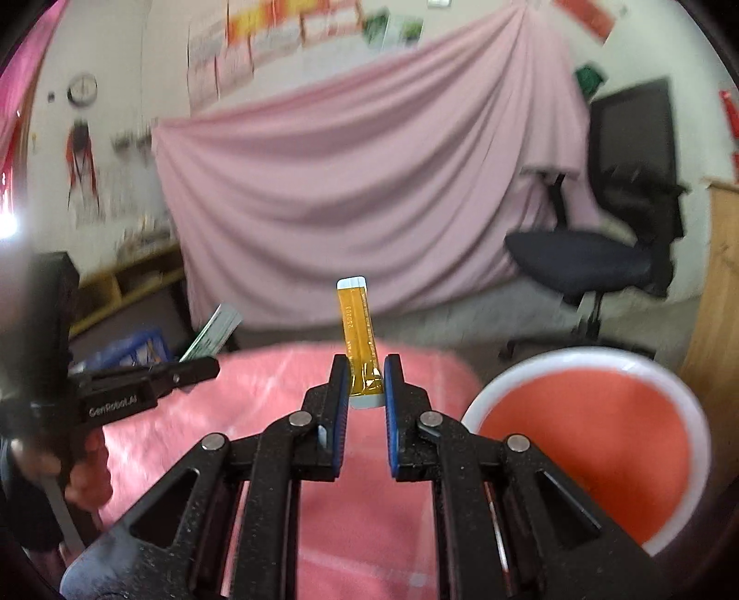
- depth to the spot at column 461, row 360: 1103 mm
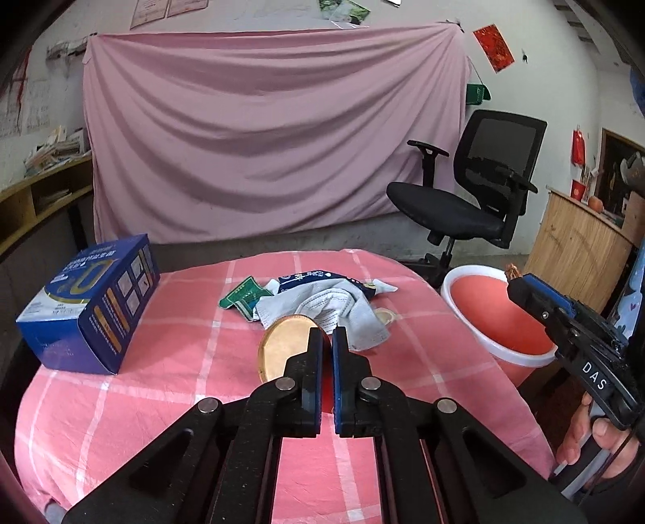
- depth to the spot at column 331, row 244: 1318 mm
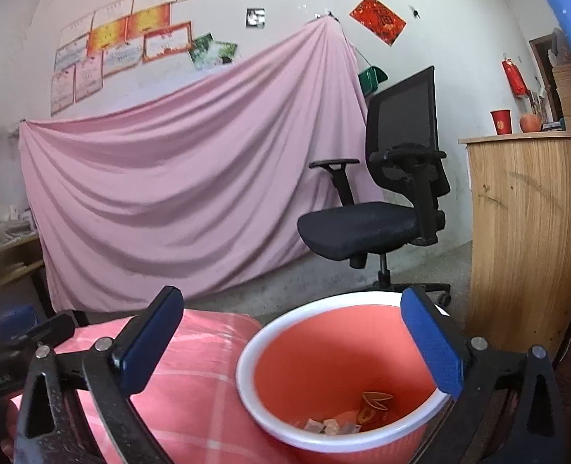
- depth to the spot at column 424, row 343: 83 mm
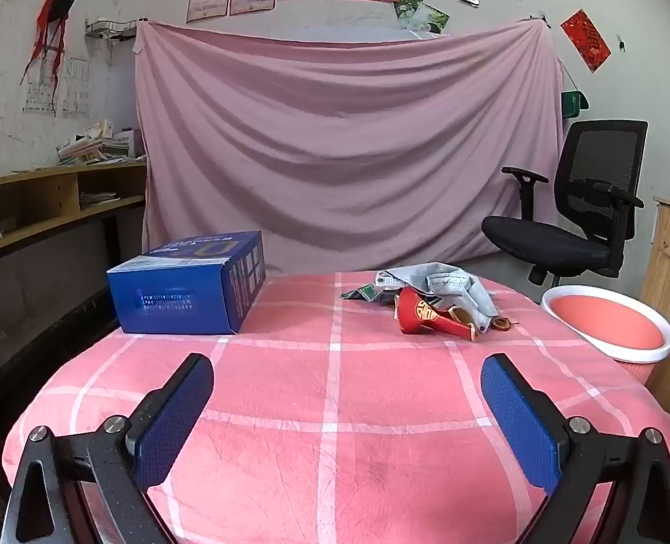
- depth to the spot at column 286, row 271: 1256 mm
